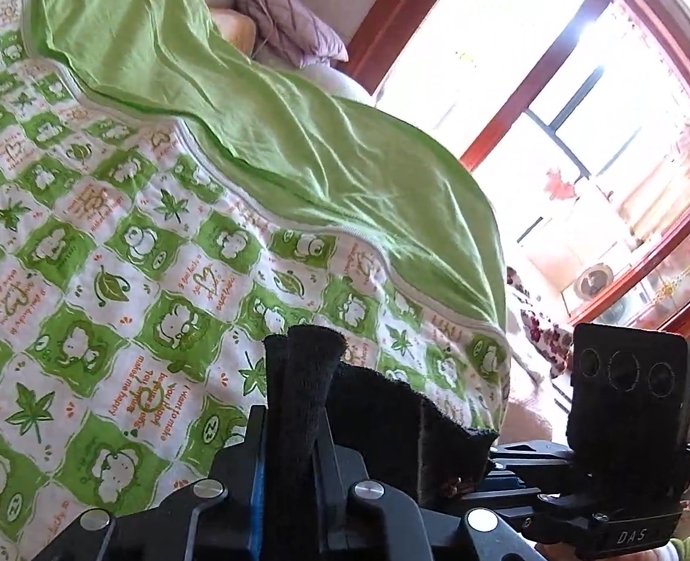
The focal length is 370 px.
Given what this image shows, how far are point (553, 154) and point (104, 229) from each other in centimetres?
350.0

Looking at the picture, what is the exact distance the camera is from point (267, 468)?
87mm

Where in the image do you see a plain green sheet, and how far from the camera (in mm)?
(296,147), 356 mm

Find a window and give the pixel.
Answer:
(597, 129)

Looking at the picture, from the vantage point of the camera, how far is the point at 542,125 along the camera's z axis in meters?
2.657

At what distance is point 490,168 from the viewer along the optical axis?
121.38 inches

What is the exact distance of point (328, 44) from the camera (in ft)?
4.151

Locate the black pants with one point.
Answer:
(386, 424)

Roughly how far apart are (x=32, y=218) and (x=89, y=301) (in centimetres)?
7.2

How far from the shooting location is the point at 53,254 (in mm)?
158

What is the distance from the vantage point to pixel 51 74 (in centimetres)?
22.5

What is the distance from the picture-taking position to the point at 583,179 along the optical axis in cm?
287.3

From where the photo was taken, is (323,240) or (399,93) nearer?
(323,240)

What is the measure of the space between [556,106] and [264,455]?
3409mm

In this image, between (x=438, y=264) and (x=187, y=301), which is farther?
(x=438, y=264)

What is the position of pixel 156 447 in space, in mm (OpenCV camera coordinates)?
(-82, 73, 136)

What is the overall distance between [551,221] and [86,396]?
391.1cm

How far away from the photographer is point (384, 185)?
414mm

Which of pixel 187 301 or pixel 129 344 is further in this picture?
pixel 187 301

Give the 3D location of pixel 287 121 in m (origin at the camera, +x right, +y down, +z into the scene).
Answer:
(-0.056, -0.174, 0.375)
